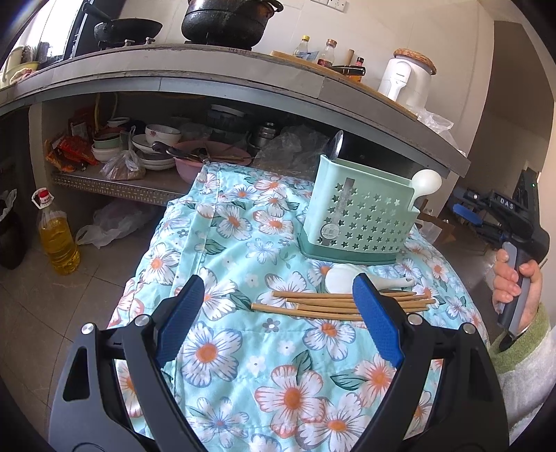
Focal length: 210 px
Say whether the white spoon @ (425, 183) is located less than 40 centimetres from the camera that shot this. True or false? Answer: True.
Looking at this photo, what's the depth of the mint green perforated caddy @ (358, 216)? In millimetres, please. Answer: About 279 millimetres from the camera.
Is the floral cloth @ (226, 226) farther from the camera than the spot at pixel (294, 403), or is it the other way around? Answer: Probably the floral cloth @ (226, 226).
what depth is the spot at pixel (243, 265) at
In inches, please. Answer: About 9.9 inches.
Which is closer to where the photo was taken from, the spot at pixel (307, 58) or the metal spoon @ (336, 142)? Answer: Should be the metal spoon @ (336, 142).
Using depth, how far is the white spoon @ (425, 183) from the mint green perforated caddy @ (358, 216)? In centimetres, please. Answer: They're about 14.5 centimetres apart.
